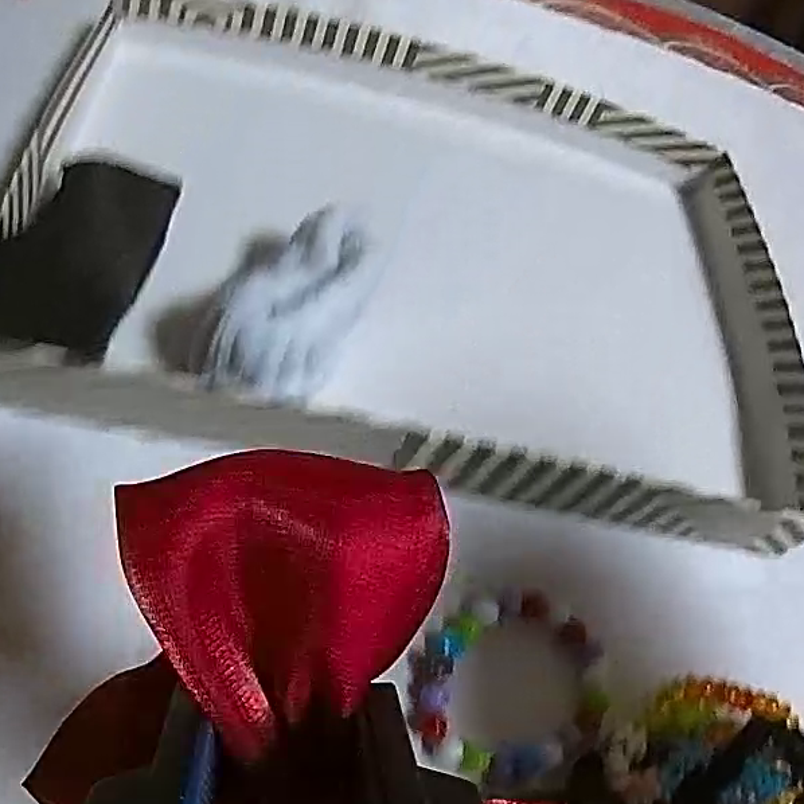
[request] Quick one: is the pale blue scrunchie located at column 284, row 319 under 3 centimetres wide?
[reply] No
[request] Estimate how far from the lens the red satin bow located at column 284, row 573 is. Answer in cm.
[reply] 10.6
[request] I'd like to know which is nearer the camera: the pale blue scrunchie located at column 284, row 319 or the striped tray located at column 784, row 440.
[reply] pale blue scrunchie
